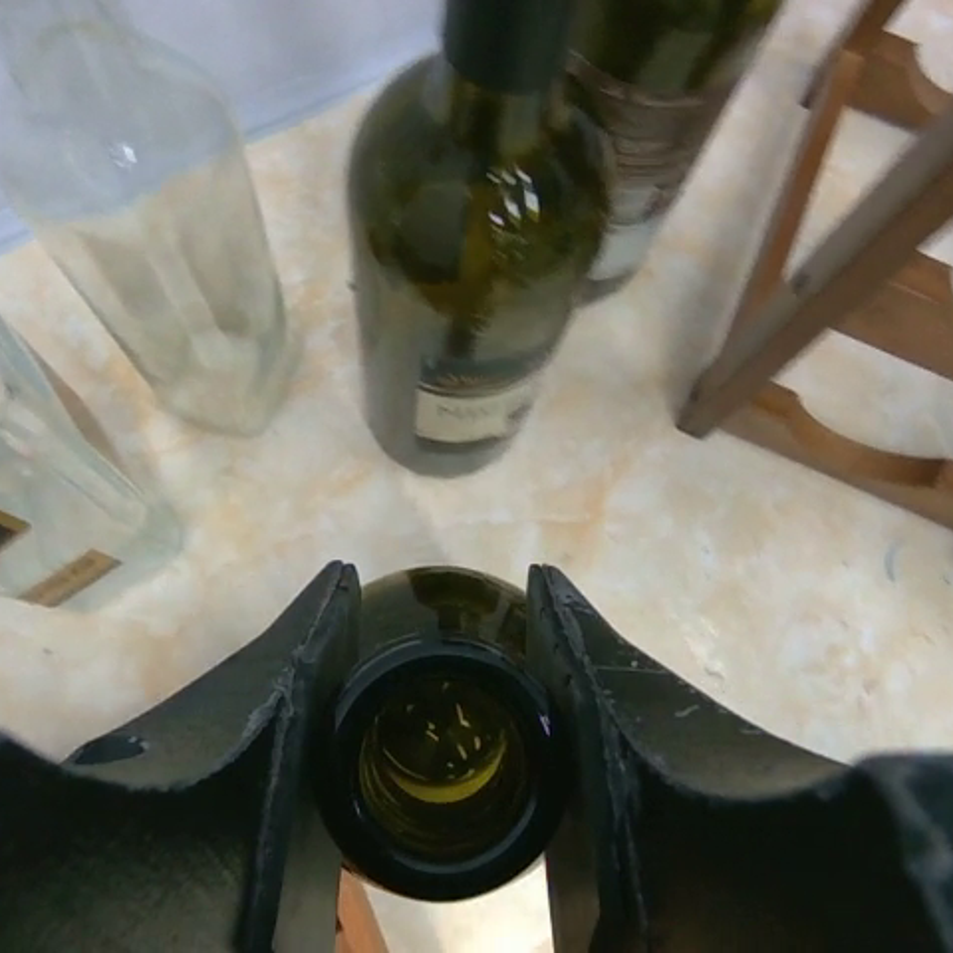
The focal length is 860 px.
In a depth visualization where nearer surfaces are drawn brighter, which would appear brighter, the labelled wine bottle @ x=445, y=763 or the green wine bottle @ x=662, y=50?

the labelled wine bottle

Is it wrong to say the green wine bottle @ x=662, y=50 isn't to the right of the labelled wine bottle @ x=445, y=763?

yes

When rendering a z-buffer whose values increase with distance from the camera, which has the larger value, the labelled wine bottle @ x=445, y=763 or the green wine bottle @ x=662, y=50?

the green wine bottle

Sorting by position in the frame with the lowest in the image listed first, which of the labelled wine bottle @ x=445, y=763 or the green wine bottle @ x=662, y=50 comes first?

the labelled wine bottle

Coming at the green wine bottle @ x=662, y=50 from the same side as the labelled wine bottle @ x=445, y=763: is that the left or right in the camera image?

left

